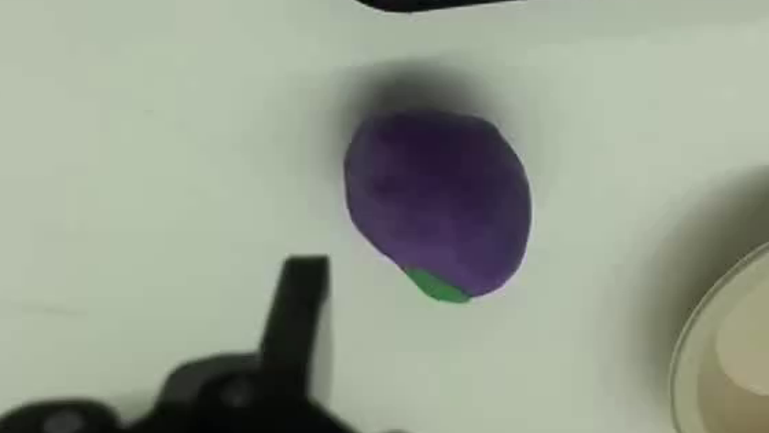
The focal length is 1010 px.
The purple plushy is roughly 7.1 cm across.
